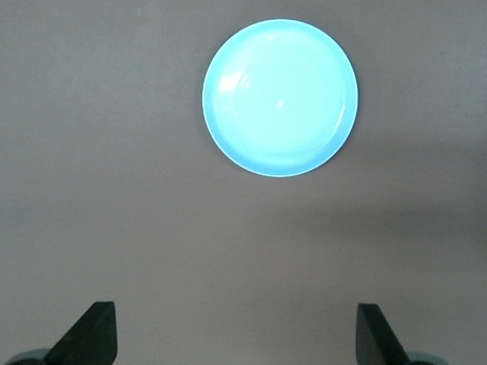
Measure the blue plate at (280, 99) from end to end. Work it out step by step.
Actual span: about 18.7 cm
Edge pixels: (225, 153), (336, 42)
Span in pixels = sqrt((336 - 225)^2 + (153 - 42)^2) = 157 px
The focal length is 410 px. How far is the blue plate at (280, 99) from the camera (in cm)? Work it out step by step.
Distance from the camera = focal length * actual span / span in pixels = 410 * 18.7 / 157 = 48.8 cm
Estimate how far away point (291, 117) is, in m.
0.503
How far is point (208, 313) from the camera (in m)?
0.556
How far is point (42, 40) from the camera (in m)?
0.509
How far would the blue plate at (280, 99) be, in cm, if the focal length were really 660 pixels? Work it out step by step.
Distance from the camera = focal length * actual span / span in pixels = 660 * 18.7 / 157 = 78.6 cm
